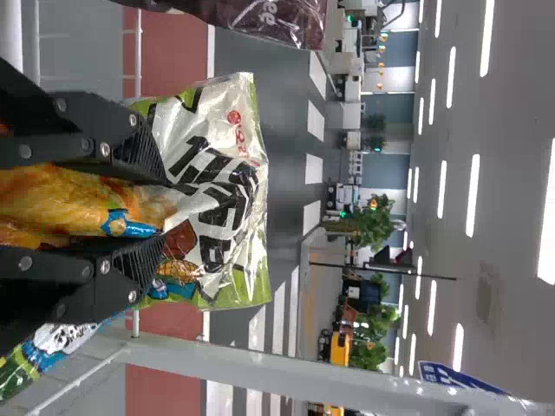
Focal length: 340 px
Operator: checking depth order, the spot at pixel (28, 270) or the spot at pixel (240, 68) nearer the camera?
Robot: the spot at pixel (28, 270)
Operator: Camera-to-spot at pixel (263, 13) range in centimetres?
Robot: about 17.0 cm
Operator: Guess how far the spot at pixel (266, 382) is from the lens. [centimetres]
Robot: about 19.9 cm
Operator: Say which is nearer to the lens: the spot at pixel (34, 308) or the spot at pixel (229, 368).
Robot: the spot at pixel (34, 308)
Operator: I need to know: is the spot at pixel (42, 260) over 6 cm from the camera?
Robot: yes
